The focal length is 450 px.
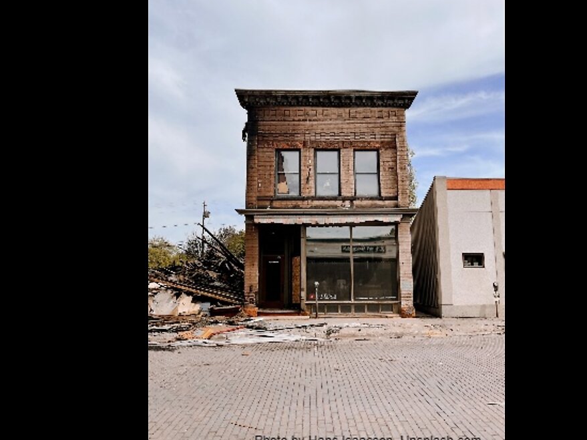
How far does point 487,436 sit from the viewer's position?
526 cm

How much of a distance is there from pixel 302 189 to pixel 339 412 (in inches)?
527

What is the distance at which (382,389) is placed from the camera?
7.67 meters

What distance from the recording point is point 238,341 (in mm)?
13748

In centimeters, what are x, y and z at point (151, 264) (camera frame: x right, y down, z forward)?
(-807, 256, 2614)

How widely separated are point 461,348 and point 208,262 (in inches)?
682

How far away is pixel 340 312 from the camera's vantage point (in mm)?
18537

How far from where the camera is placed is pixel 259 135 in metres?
19.5

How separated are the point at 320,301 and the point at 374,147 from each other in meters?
7.04

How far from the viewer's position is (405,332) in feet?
47.9

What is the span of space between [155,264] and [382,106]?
16255mm

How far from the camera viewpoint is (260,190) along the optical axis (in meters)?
19.3

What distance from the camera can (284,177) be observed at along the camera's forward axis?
1947 cm

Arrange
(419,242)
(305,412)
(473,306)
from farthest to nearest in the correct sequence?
(419,242) → (473,306) → (305,412)

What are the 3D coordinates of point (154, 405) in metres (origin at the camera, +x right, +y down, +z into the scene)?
(-2.19, 2.93, 7.20)

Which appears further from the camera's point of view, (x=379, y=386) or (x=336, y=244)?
(x=336, y=244)

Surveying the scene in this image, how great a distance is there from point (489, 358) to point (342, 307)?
8601mm

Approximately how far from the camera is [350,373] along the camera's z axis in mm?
9128

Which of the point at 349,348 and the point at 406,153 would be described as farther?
the point at 406,153

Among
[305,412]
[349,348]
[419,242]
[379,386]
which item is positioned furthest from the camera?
[419,242]

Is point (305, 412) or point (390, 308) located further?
point (390, 308)

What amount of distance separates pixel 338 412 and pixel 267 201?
1340 centimetres

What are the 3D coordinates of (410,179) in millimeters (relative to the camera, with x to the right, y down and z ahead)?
(10264, -3589, 38588)
